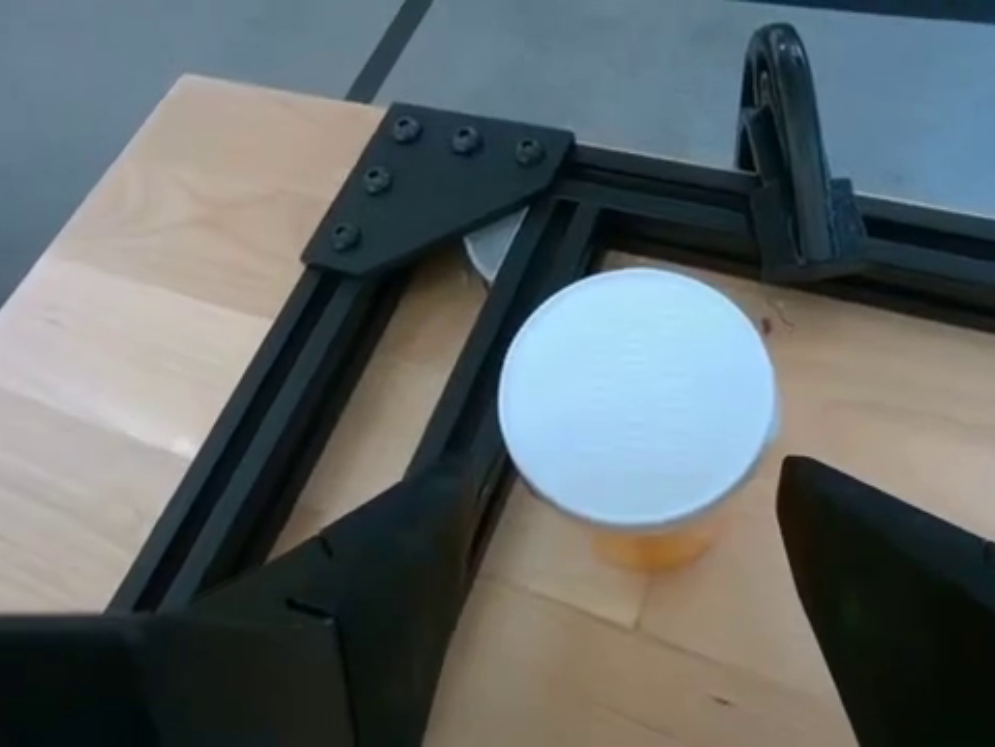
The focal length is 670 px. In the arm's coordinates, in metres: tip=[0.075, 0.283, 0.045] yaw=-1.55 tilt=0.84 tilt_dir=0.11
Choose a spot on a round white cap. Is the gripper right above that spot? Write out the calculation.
Round white cap: pixel (637, 399)
Going straight down, the gripper lands at: (625, 496)
Error right in the image ≈ 0.002 m
Error up in the image ≈ 0.014 m
Image right, in the arm's axes = (cos(yaw), sin(yaw)) = (cos(-1.55), sin(-1.55)) = (0.021, -1.000)
Image up, in the arm's axes = (-sin(yaw), cos(yaw)) = (1.000, 0.021)
Move = error right × image right + error up × image up = 0.002 × (0.021, -1.000) + 0.014 × (1.000, 0.021) = (0.014, -0.002) m
New position = tip + move = (0.075, 0.283) + (0.014, -0.002) = (0.089, 0.281) m
Distance to move = √(0.014² + (-0.002)²) = 0.014 m
Lined up (within 0.02 m)? 0.014 < 0.02, so yes
